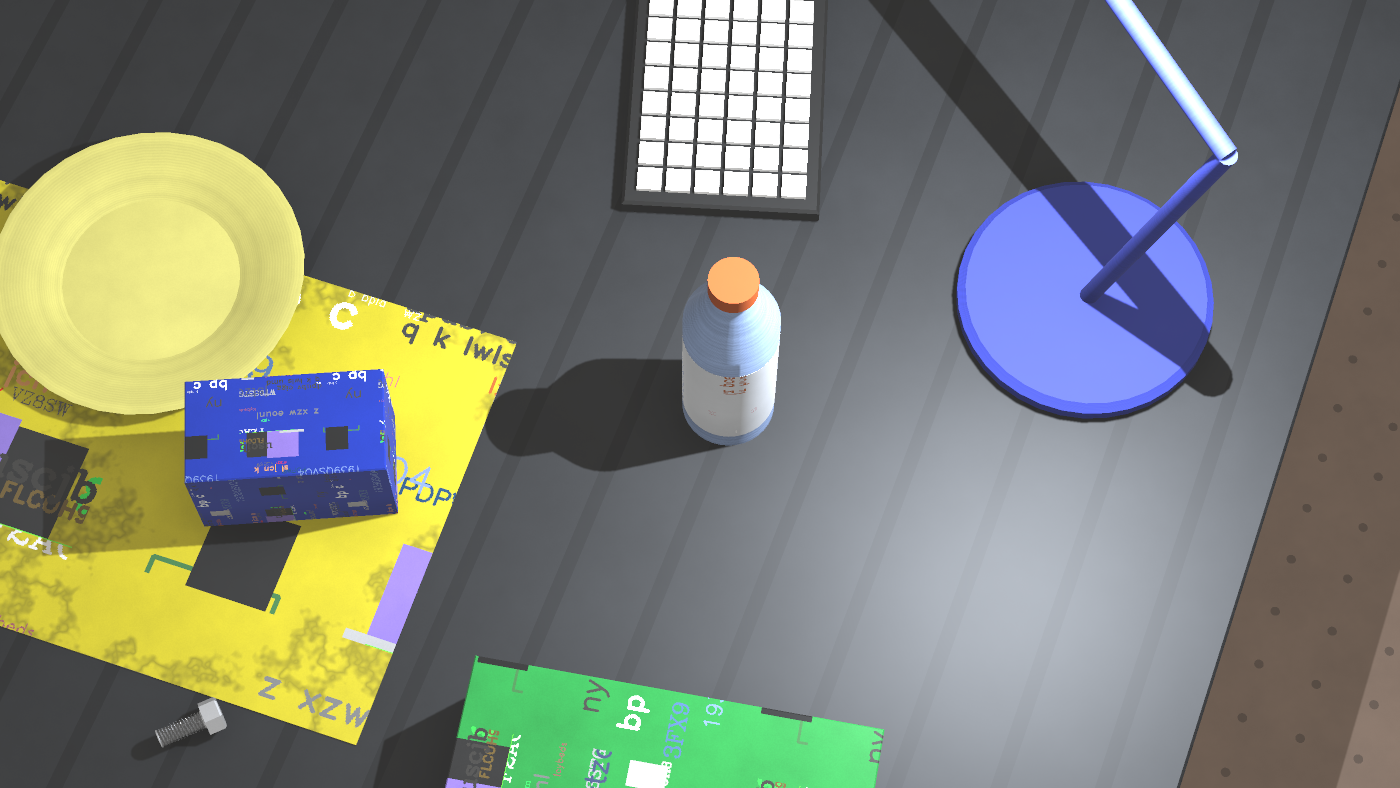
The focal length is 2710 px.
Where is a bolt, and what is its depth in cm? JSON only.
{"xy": [192, 724], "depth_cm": 163.3}
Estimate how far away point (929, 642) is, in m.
1.672
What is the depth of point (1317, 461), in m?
2.509
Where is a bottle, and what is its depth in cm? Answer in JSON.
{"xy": [730, 354], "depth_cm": 160.0}
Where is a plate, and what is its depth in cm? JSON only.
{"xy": [147, 271], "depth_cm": 176.2}
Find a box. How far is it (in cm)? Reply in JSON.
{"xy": [290, 447], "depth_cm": 163.7}
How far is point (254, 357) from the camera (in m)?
1.726
